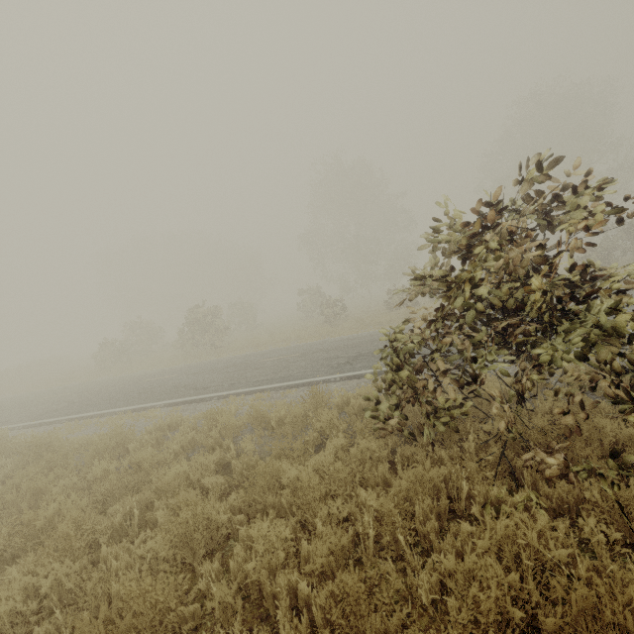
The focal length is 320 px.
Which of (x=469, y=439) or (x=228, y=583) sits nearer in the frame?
(x=228, y=583)

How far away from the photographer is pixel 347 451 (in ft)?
17.8

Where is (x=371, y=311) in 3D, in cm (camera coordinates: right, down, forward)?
(440, -44, 2536)

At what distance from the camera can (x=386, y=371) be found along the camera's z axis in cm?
454

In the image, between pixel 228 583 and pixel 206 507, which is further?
pixel 206 507

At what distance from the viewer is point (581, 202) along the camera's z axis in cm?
343

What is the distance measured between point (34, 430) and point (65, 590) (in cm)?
1001

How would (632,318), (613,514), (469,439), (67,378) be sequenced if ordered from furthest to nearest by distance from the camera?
(67,378) → (469,439) → (613,514) → (632,318)

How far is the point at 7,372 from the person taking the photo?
28828 mm

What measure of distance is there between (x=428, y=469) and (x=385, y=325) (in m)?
14.7

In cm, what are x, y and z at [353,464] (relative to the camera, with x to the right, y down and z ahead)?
(49, 198, 427)

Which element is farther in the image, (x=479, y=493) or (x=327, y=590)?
(x=479, y=493)

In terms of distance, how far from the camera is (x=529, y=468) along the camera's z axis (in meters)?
3.69

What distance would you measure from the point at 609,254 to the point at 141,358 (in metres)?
34.9

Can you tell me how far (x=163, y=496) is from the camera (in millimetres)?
4672

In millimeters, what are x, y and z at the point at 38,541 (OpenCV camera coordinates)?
(-3897, 3135, 4430)

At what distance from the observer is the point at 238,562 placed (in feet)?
11.1

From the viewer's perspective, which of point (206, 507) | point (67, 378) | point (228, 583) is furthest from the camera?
point (67, 378)

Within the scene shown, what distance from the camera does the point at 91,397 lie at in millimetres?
13320
